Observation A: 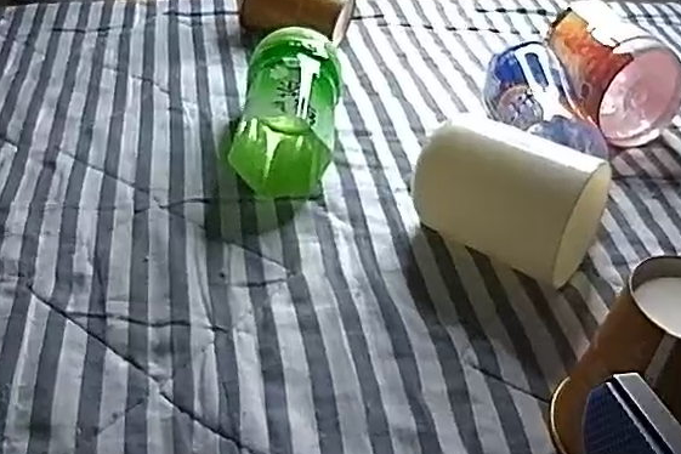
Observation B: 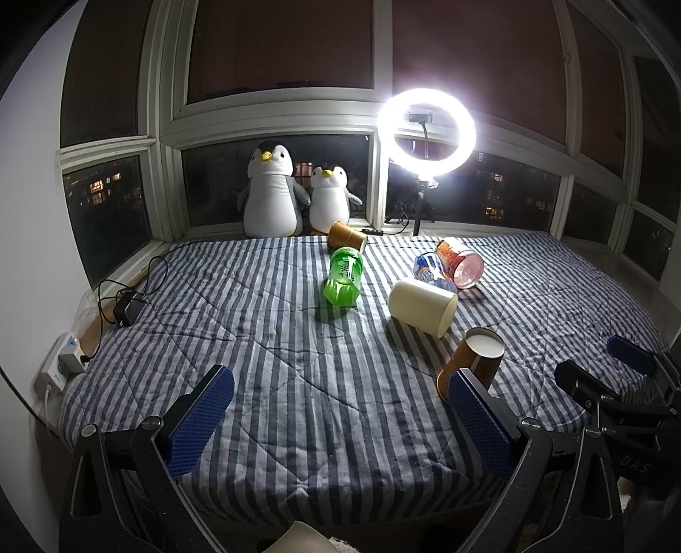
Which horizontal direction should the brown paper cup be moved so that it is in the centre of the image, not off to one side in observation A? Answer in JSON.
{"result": "left"}
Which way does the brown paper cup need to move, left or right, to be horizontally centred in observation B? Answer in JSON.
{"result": "left"}
